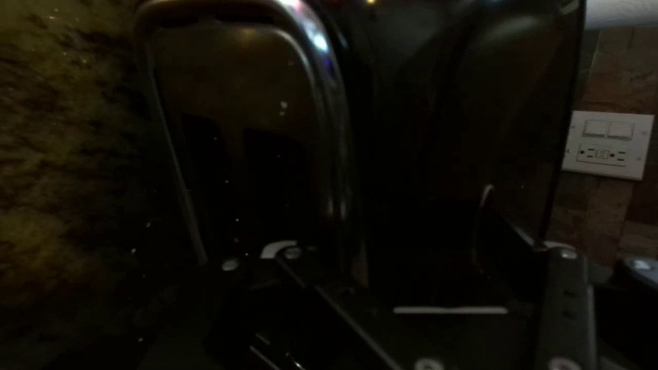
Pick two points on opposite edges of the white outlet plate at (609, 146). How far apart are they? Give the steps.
Real span ≈ 10.9 cm
Edge pixels: (603, 175), (612, 112)
Span in pixels = √((612 - 603)² + (175 - 112)²) = 64 px
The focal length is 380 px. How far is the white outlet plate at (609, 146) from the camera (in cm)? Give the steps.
Distance from the camera = focal length × real span / span in pixels = 380 × 10.9 / 64 = 64.7 cm
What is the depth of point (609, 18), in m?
0.47
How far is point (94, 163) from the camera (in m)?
0.19
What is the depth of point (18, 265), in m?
0.17
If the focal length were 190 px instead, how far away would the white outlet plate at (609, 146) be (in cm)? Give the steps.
Distance from the camera = focal length × real span / span in pixels = 190 × 10.9 / 64 = 32.4 cm
